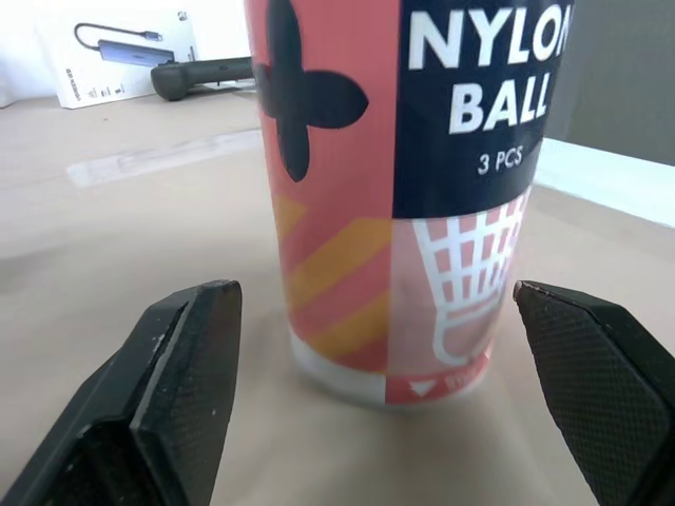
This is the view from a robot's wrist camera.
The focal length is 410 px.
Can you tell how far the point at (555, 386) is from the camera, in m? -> approx. 0.085 m
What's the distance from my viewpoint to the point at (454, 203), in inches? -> approx. 3.2 in
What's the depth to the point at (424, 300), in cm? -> approx. 9.2 cm
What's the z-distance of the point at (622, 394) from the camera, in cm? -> approx. 6.4 cm
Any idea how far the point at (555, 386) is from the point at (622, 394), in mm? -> approx. 21 mm
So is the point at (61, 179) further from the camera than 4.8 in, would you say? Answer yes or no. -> yes
